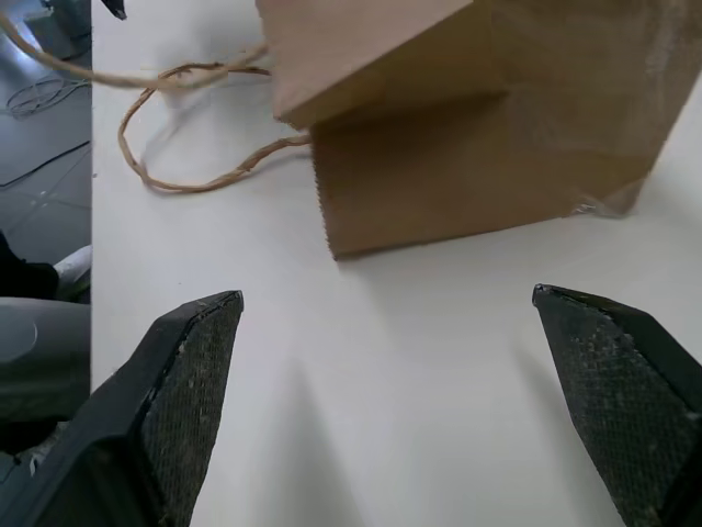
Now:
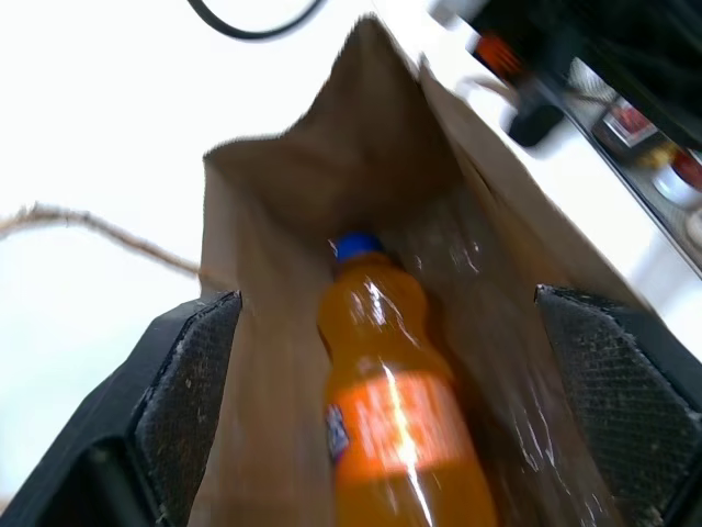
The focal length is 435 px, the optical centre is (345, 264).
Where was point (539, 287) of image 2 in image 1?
on the gripper
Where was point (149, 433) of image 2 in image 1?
on the gripper
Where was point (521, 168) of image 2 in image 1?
out of view
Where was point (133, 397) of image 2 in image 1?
on the gripper
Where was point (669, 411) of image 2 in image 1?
on the gripper
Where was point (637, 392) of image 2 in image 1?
on the gripper
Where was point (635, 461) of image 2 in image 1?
on the gripper
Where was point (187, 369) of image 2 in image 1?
on the gripper
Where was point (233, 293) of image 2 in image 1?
on the gripper
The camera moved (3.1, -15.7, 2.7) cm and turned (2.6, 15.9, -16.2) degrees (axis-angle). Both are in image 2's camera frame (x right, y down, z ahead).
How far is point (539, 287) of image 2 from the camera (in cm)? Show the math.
Match in image 1: it moves with the camera, so can't triangulate
Depth ≈ 10.0 cm
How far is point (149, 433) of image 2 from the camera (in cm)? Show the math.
Match in image 1: it moves with the camera, so can't triangulate
Depth ≈ 5.9 cm
